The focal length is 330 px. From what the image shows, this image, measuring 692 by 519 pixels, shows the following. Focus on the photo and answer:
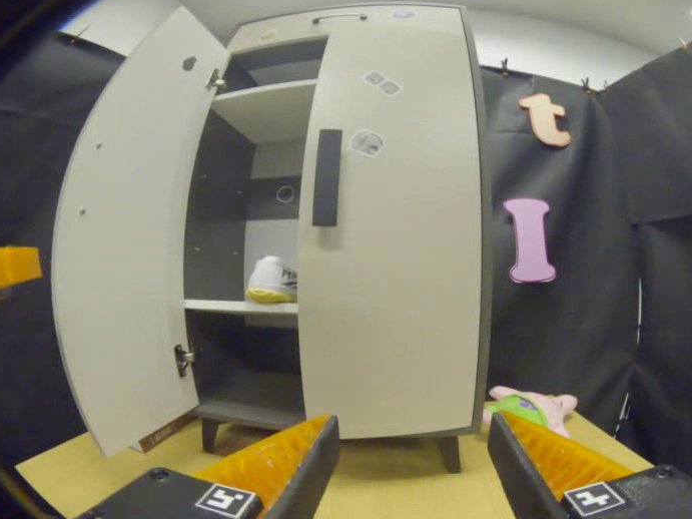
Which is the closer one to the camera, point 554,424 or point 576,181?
point 554,424

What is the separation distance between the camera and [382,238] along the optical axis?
1.387ft

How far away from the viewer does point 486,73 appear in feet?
3.100

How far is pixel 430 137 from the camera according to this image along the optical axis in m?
0.422

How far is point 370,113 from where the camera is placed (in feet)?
1.418

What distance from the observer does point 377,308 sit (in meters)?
0.419

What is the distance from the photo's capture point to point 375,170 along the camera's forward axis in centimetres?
42.7

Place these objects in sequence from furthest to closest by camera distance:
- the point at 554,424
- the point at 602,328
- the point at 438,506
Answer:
the point at 602,328 → the point at 554,424 → the point at 438,506

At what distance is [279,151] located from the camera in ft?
2.530

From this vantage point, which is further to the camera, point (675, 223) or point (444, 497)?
point (675, 223)

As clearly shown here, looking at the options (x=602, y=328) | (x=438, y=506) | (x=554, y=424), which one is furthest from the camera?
(x=602, y=328)

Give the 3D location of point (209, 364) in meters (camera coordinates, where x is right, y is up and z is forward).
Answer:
(-0.269, -0.213, 0.544)

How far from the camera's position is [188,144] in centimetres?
48.3

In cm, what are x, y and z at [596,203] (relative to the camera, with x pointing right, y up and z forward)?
(80.2, 24.0, 80.6)

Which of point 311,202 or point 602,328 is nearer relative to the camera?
point 311,202

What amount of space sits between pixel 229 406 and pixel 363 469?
25.6cm

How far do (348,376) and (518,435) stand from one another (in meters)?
0.332

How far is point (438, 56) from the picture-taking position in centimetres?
43.0

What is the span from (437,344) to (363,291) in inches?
5.15

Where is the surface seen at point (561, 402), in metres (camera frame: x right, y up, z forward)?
(0.483, -0.366, 0.541)

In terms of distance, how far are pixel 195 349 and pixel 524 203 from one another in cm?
94.0

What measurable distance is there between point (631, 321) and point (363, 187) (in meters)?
1.035

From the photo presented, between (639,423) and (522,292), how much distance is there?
77.0 cm
